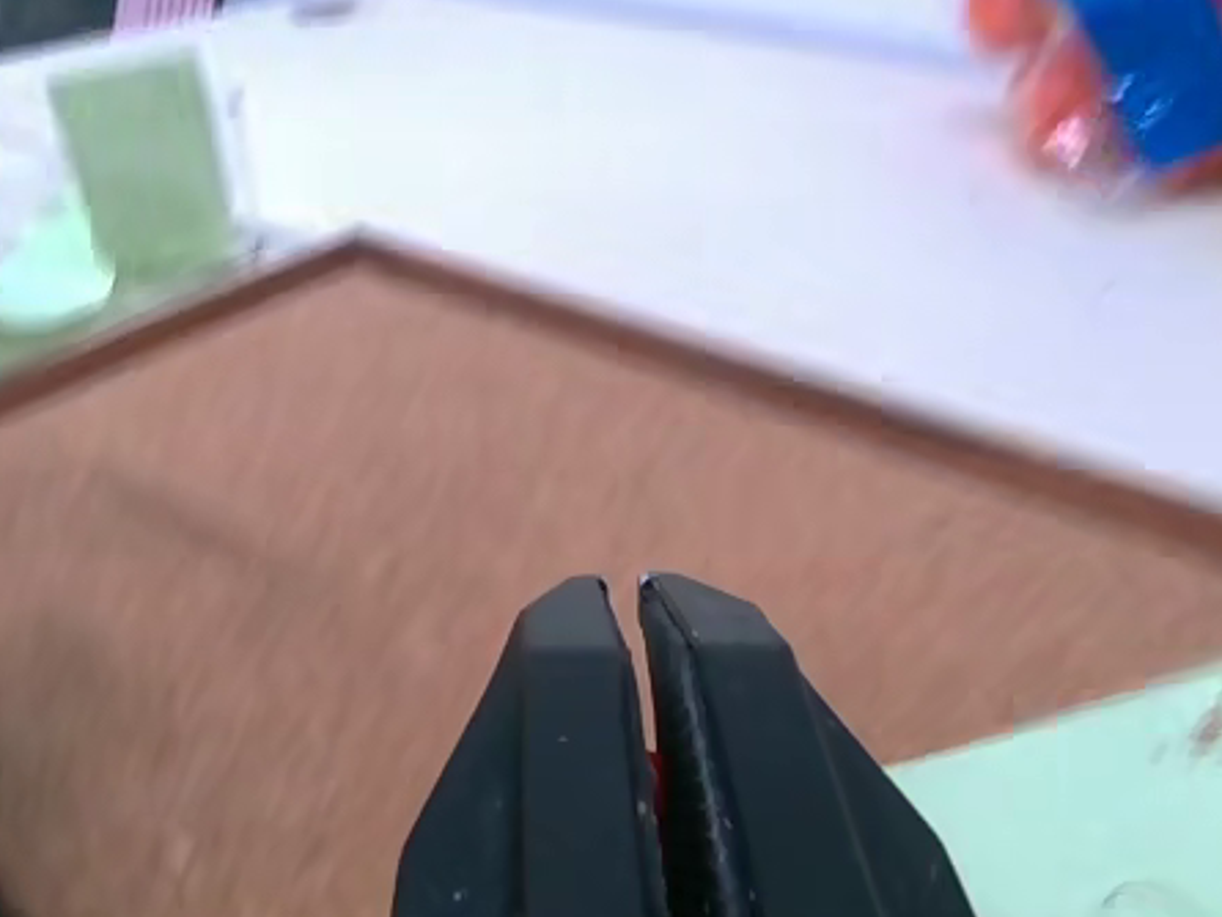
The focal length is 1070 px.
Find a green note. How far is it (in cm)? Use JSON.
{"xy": [135, 122], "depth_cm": 33.8}
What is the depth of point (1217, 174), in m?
0.39
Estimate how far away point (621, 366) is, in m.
0.30
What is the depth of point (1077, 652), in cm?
19.8
